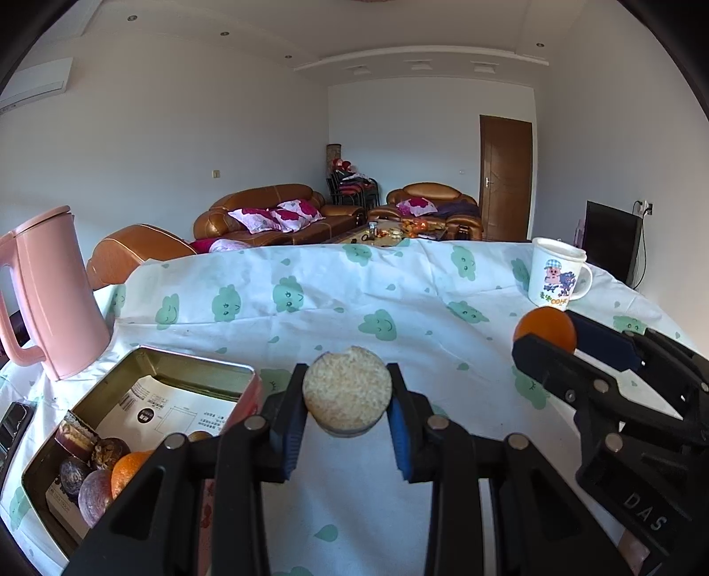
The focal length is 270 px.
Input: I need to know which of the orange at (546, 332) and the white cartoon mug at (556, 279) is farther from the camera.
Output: The white cartoon mug
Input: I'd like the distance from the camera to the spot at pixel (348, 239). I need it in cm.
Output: 203.4 cm
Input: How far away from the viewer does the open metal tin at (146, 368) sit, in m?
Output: 0.216 m
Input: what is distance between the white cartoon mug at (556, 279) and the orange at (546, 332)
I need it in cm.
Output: 30.7 cm
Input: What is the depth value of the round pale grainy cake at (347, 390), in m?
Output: 0.095 m
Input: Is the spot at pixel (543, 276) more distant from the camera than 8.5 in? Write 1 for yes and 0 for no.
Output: 1
